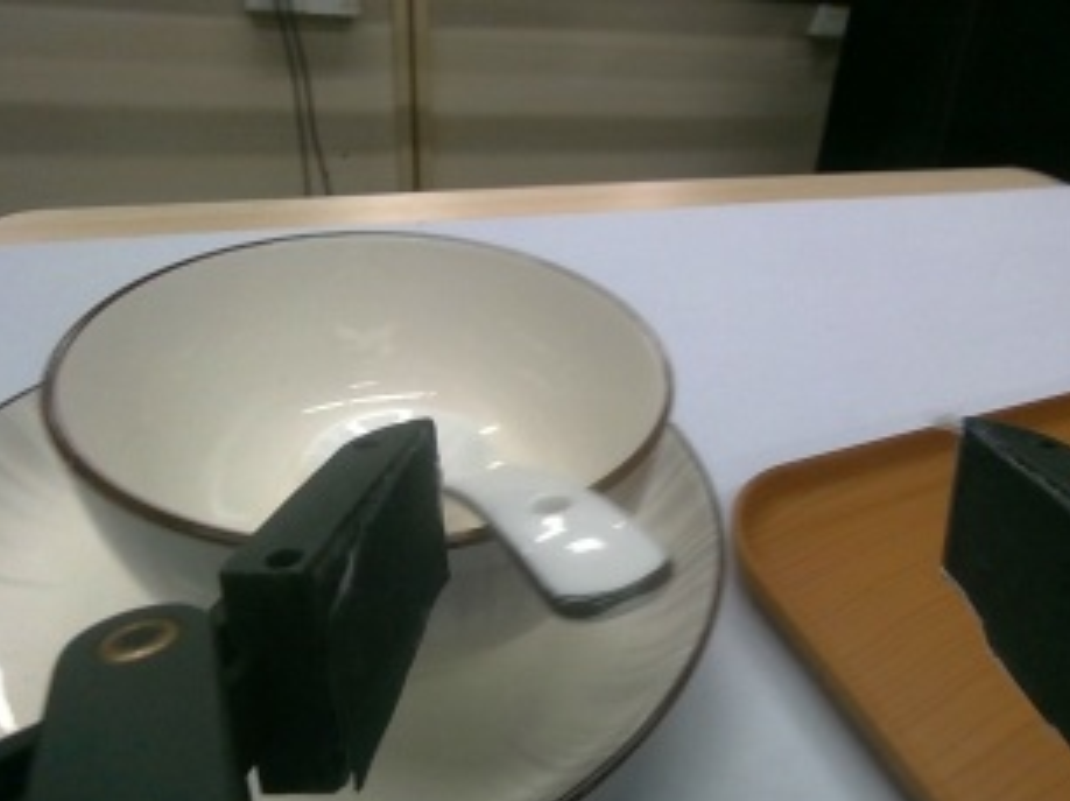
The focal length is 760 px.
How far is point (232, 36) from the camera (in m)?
1.151
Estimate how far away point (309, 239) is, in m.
0.186
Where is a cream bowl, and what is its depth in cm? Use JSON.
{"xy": [305, 341], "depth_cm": 18.5}
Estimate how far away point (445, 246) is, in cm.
19.8
